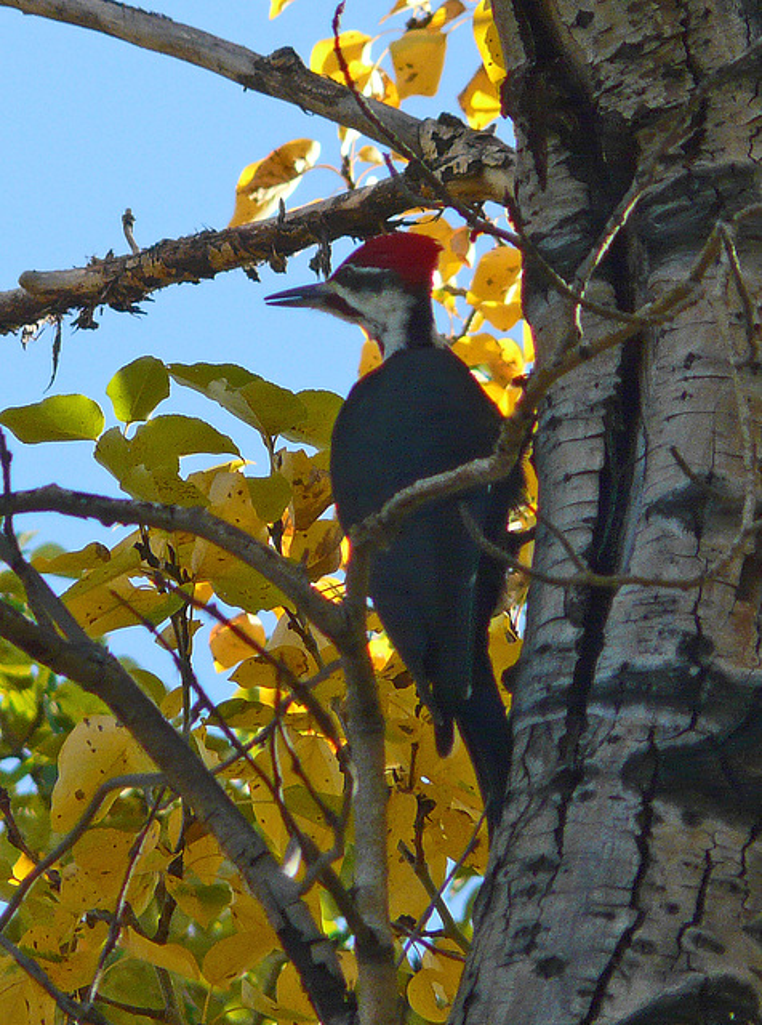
the green leaf near column 160, row 457 aperture needed:
5.4cm
camera-to-green leaf near column 160, row 457 distance:
117.1cm
the sunlit leaf near column 244, row 394 depth (from camera):
117.8cm
the yellow leaf near column 92, row 767 long side:
7.5cm
the green leaf near column 160, row 457 span:
8.6cm
